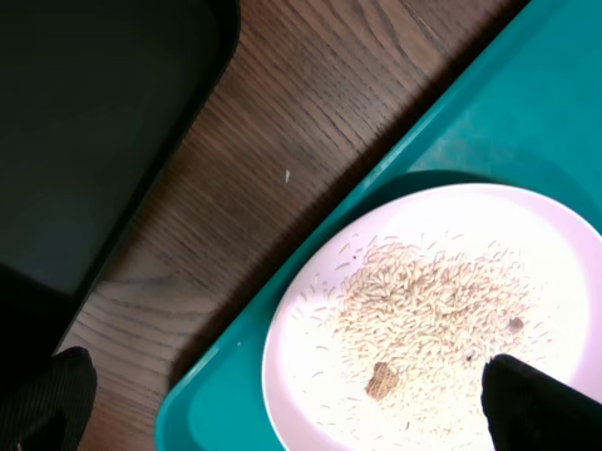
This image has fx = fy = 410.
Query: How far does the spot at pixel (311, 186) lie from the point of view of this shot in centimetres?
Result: 19.4 cm
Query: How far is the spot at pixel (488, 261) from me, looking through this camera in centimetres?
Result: 20.0 cm
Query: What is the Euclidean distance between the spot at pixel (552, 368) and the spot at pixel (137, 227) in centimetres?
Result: 22.8 cm
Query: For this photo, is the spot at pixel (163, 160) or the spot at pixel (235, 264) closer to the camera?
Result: the spot at pixel (163, 160)
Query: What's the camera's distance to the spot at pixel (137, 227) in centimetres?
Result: 19.2 cm
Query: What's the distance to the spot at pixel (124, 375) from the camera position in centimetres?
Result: 21.4 cm
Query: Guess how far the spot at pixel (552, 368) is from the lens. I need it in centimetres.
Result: 22.0 cm
